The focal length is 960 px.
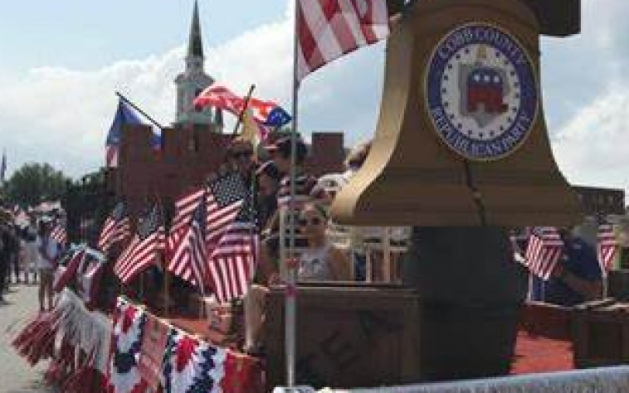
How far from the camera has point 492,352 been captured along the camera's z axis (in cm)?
434

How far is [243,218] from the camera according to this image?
17.5 feet

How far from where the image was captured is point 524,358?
529cm

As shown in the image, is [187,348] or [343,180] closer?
[187,348]

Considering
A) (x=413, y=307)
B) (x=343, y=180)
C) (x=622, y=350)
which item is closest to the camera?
(x=413, y=307)

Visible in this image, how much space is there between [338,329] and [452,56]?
132 centimetres

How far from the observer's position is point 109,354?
6805mm

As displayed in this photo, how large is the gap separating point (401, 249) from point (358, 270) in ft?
1.29

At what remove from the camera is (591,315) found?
4.89 meters

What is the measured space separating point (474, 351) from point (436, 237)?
0.54 m

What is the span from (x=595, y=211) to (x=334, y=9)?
8128 millimetres

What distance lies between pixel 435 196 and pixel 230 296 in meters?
1.49

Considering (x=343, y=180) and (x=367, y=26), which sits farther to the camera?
(x=343, y=180)

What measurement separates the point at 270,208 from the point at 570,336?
6.90 feet

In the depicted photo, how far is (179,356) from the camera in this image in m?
4.80

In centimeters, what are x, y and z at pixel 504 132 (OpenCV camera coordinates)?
(88, -30, 442)

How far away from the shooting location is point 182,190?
891 cm

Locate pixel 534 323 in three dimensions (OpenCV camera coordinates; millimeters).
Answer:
(1480, 856, 6456)

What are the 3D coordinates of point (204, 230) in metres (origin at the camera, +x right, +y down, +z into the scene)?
(-0.73, 0.22, 6.34)

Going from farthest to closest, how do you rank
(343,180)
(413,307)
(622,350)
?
1. (343,180)
2. (622,350)
3. (413,307)

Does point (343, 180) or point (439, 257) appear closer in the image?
point (439, 257)

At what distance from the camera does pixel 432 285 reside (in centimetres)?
429

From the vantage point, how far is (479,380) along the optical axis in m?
3.90
